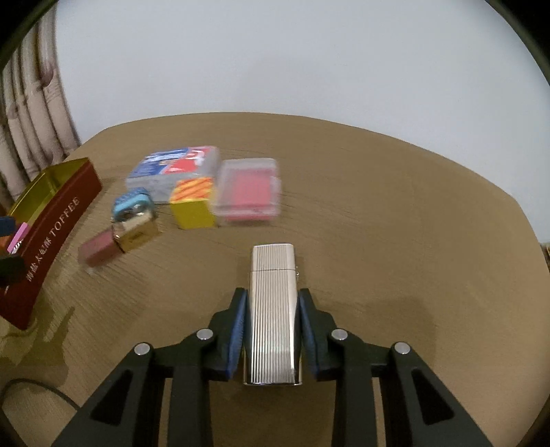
depth of the silver ribbed lighter ... 9.9 cm.
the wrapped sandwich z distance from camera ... No wrapped sandwich visible.
further back: pixel (159, 73) or pixel (167, 288) ... Pixel (159, 73).
